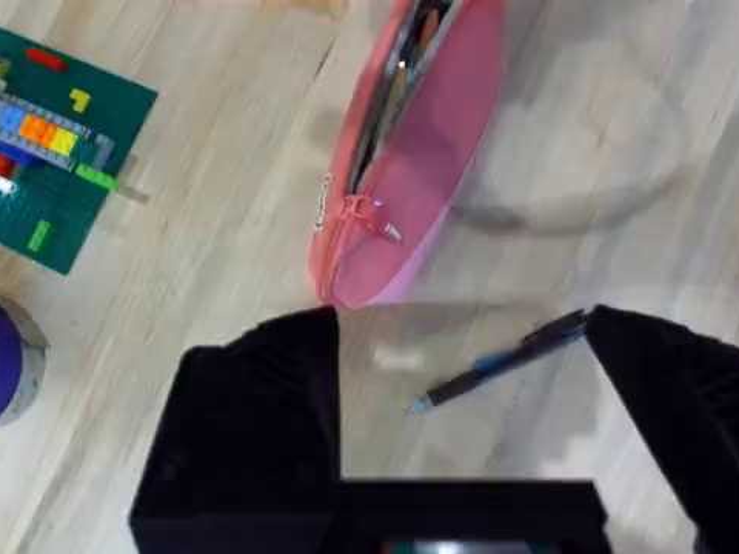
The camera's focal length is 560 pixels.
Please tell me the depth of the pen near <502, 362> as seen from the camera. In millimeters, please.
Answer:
384 millimeters
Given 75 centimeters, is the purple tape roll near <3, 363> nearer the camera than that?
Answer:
yes
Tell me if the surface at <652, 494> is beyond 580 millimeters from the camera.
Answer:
no
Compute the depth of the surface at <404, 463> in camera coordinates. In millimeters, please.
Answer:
386 millimeters
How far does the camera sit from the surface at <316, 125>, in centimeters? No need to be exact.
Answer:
42 centimeters
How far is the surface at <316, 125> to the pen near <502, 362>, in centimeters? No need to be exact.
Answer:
22 centimeters
